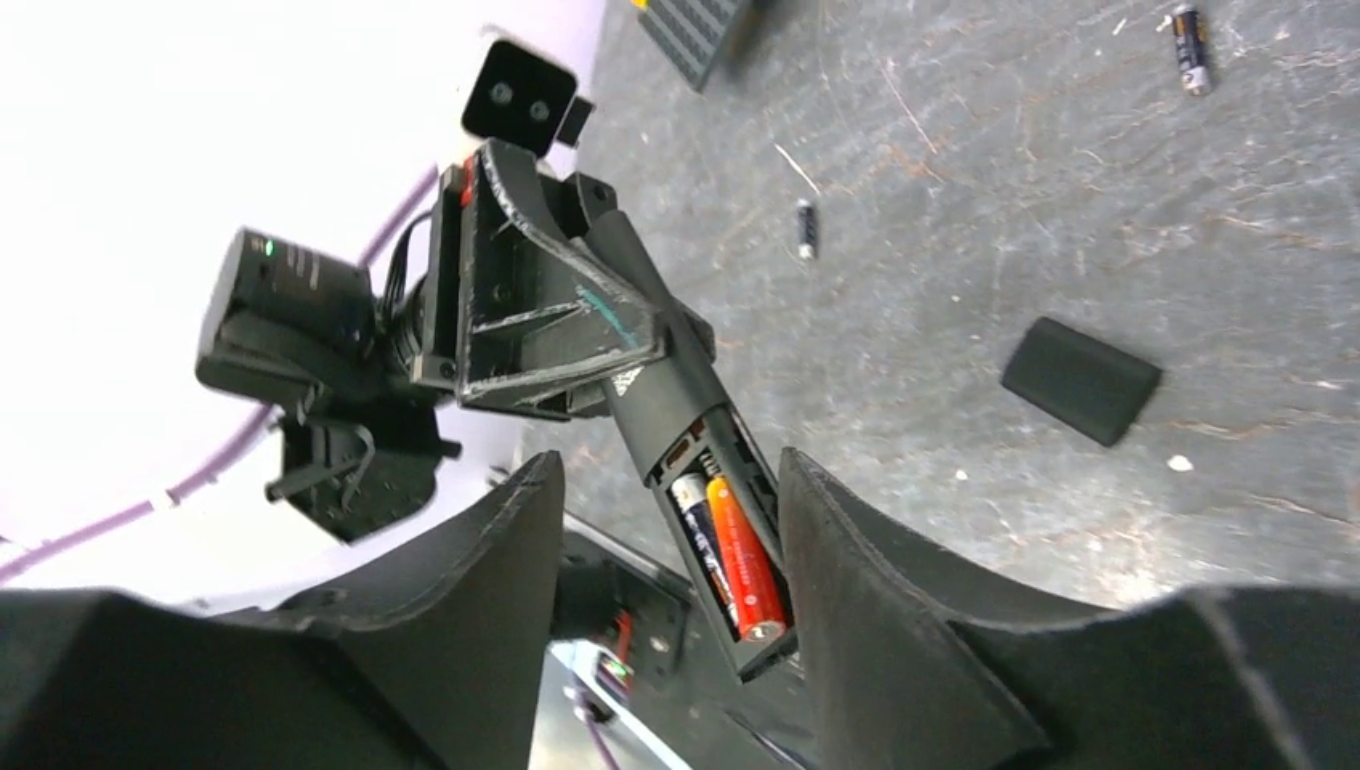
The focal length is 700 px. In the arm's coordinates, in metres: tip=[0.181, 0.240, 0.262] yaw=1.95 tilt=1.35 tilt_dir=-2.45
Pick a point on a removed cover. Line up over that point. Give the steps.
Removed cover: pixel (1080, 379)
Where the gripper would land: (1149, 530)
Error right in the image: about -0.013 m
Error up in the image: about 0.069 m
Image right, in the arm's axes = (cos(yaw), sin(yaw)) = (cos(1.95), sin(1.95)) = (-0.370, 0.929)
Image up, in the arm's axes = (-sin(yaw), cos(yaw)) = (-0.929, -0.370)
Move = error right * image right + error up * image up = -0.013 * (-0.370, 0.929) + 0.069 * (-0.929, -0.370) = (-0.059, -0.038) m
New position = tip + move = (0.181, 0.240) + (-0.059, -0.038) = (0.122, 0.202) m
Length of the move = sqrt((-0.059)^2 + (-0.038)^2) = 0.070 m
Lined up to begin with (within 0.02 m)? 0.070 >= 0.02, so no
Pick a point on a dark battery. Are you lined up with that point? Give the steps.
Dark battery: pixel (700, 530)
Where the gripper would land: (1149, 530)
Error right in the image: about -0.028 m
Error up in the image: about -0.009 m
Image right, in the arm's axes = (cos(yaw), sin(yaw)) = (cos(1.95), sin(1.95)) = (-0.370, 0.929)
Image up, in the arm's axes = (-sin(yaw), cos(yaw)) = (-0.929, -0.370)
Move = error right * image right + error up * image up = -0.028 * (-0.370, 0.929) + (-0.009) * (-0.929, -0.370) = (0.019, -0.023) m
New position = tip + move = (0.181, 0.240) + (0.019, -0.023) = (0.200, 0.217) m
Length of the move = sqrt(0.019^2 + (-0.023)^2) = 0.030 m
Lined up (within 0.02 m)? 0.030 >= 0.02, so no
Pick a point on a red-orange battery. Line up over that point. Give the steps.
Red-orange battery: pixel (748, 557)
Where the gripper would land: (1149, 530)
Error right in the image: about -0.009 m
Error up in the image: about -0.017 m
Image right, in the arm's axes = (cos(yaw), sin(yaw)) = (cos(1.95), sin(1.95)) = (-0.370, 0.929)
Image up, in the arm's axes = (-sin(yaw), cos(yaw)) = (-0.929, -0.370)
Move = error right * image right + error up * image up = -0.009 * (-0.370, 0.929) + (-0.017) * (-0.929, -0.370) = (0.019, -0.002) m
New position = tip + move = (0.181, 0.240) + (0.019, -0.002) = (0.200, 0.238) m
Length of the move = sqrt(0.019^2 + (-0.002)^2) = 0.019 m
Lined up to begin with (within 0.02 m)? 0.019 < 0.02, so yes
